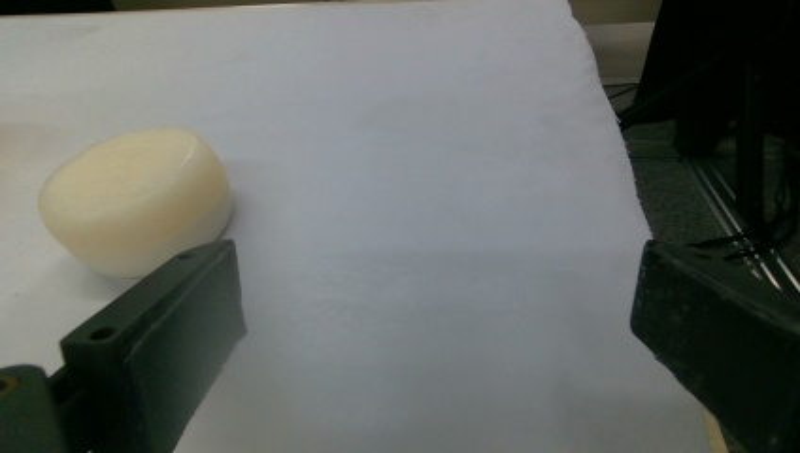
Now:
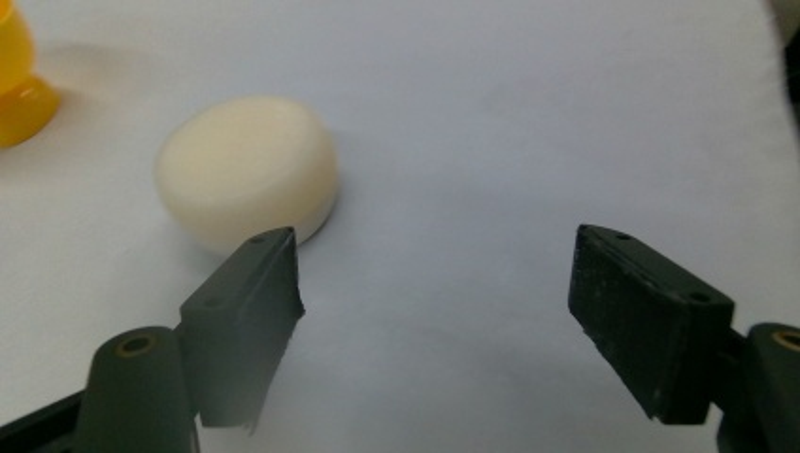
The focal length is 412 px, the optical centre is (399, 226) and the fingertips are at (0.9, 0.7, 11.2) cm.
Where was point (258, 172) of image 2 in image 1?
[143, 186]
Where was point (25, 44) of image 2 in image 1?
out of view
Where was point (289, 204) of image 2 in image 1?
[176, 211]
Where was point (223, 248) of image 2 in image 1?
[120, 267]
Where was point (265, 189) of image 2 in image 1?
[150, 199]
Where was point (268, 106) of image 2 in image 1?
[155, 134]
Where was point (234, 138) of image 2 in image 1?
[120, 163]
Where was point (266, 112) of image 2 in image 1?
[153, 139]
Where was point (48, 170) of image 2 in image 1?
out of view
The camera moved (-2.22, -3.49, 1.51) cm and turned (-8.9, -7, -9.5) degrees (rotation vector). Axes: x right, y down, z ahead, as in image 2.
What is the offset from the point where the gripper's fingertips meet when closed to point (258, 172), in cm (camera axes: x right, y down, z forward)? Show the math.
Same point in image 1: (143, 186)
Lens distortion: small
Corrected for the turn = (143, 186) rotated by (8.9, 7, 9.5) degrees = (215, 88)
Shift in y = 88 - 172 = -84 px
Pixels from centre = 88 - 226 = -138 px
Depth = (focal length × move down - pixels from centre × move ahead) / shift = (412 × (-3.49) - (-138) × 1.51) / (-84) = (-1437.88 - (-208.38)) / (-84) = -1229.5 / (-84) = 14.6 cm
Right of the camera = (x - centre x) × depth / focal length = (258 - 399) × 14.6 / 412 = -5.0 cm
Down from the camera = (y - centre y) × depth / focal length = (172 - 226) × 14.6 / 412 = -1.9 cm
From the fingertips = (right, down, depth) - fingertips = (-5.0, -1.9, 14.6) - (0.9, 0.7, 11.2) = (-5.9, -2.6, 3.4) cm
Between the fingers? no
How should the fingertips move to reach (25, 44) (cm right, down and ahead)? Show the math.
Same point in image 1: out of view, so can't triangulate
Estimated depth ≈ 20.6 cm
Right of the camera = (x - centre x) × depth / focal length = (25 - 399) × 20.6 / 412 = -18.7 cm
Down from the camera = (y - centre y) × depth / focal length = (44 - 226) × 20.6 / 412 = -9.1 cm
From the fingertips = (right, down, depth) - fingertips = (-18.7, -9.1, 20.6) - (0.9, 0.7, 11.2) = (-19.6, -9.8, 9.4) cm
Between the fingers? no
